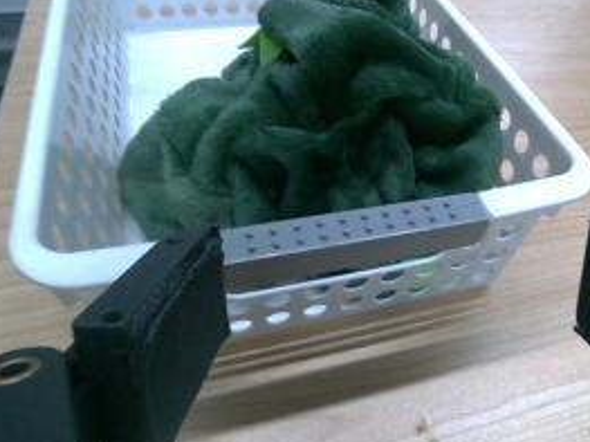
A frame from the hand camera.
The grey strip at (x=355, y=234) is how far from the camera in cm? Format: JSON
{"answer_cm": 13.3}
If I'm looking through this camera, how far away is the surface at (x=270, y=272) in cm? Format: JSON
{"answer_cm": 13.4}
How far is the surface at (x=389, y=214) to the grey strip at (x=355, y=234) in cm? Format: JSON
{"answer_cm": 1.2}
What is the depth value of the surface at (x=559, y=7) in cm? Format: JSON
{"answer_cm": 38.7}
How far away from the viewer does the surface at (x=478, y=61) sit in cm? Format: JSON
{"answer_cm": 20.0}
